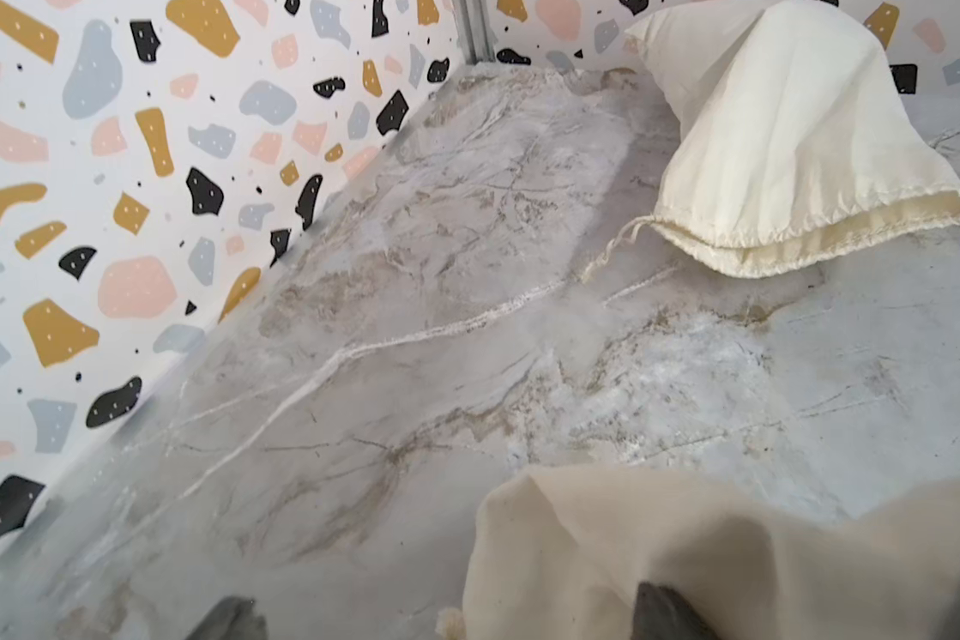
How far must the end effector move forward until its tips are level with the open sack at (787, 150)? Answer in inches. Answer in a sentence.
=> The forward distance from the fingertips along the tool axis to the open sack at (787, 150) is 12.5 inches.
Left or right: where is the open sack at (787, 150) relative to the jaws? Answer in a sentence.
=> The open sack at (787, 150) is positioned to the gripper's right.
